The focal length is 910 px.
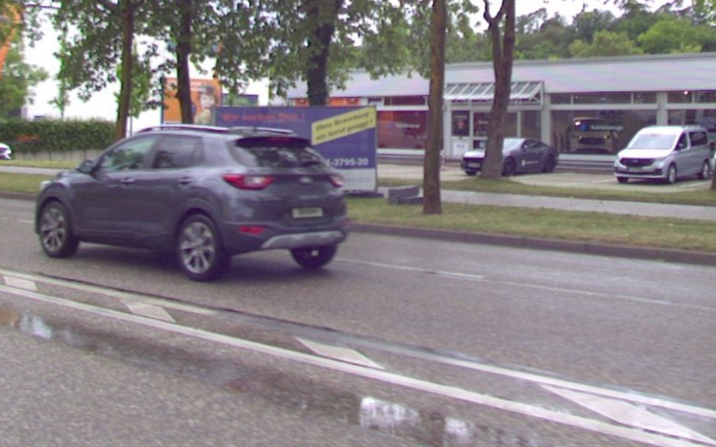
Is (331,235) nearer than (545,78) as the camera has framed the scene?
Yes

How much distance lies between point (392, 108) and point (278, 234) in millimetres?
40960

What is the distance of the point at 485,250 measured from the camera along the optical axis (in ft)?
40.7

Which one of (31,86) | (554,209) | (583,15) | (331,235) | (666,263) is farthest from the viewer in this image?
(31,86)

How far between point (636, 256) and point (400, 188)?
4.74m

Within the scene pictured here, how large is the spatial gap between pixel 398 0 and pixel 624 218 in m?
14.0

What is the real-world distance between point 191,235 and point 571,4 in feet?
60.3

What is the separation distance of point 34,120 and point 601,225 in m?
54.2

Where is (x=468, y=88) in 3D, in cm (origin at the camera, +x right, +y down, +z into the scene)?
(488, -575, 3912)

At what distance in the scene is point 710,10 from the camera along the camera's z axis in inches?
874

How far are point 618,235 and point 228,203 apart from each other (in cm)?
667

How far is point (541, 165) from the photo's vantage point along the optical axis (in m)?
34.0

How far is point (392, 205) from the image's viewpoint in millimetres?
8276

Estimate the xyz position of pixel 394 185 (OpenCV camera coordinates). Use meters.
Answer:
(0.35, -0.35, 8.36)

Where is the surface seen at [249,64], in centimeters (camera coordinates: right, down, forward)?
(-393, -562, 3277)

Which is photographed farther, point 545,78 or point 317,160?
point 545,78

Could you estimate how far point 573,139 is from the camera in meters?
42.5

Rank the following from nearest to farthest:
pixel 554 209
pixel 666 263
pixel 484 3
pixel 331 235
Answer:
pixel 331 235 → pixel 666 263 → pixel 554 209 → pixel 484 3

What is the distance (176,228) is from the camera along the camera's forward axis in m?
8.93

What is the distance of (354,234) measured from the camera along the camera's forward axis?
800 cm

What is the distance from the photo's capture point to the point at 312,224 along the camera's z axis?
7.69m

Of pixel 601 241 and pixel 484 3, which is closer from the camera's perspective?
pixel 601 241

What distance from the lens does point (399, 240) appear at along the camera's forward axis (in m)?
8.37
